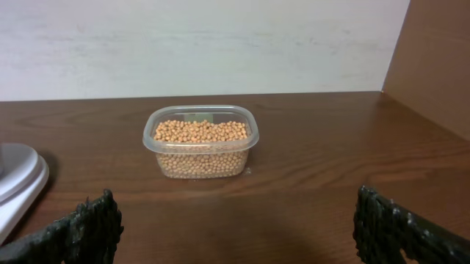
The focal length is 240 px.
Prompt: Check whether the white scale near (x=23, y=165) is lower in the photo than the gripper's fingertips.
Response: no

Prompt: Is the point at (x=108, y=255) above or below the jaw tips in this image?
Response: below

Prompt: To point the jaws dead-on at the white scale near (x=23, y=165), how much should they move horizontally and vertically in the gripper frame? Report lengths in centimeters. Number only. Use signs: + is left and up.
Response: (27.6, -9.9)

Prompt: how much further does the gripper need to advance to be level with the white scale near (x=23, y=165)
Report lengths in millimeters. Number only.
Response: 189

